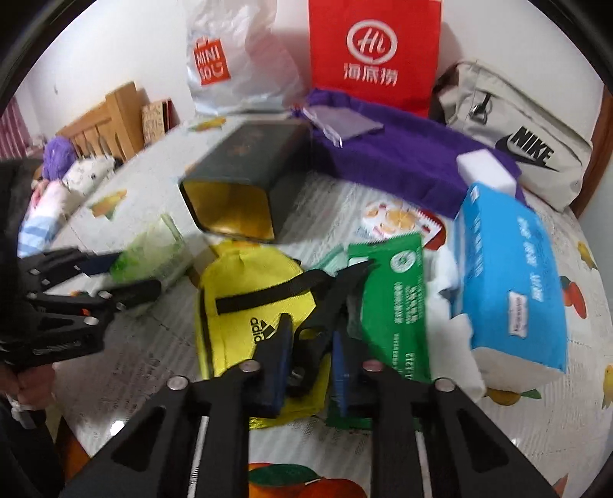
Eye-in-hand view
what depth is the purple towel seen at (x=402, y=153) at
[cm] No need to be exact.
It's about 28 cm away.
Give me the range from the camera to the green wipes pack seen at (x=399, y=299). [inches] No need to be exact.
The depth is 5 in.
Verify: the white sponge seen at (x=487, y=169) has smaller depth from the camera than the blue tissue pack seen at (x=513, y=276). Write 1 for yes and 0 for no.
0
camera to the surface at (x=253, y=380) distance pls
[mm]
About 64 mm from the camera.
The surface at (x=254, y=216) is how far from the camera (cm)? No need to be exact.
Approximately 17 cm.
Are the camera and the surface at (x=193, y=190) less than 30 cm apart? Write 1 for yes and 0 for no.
1
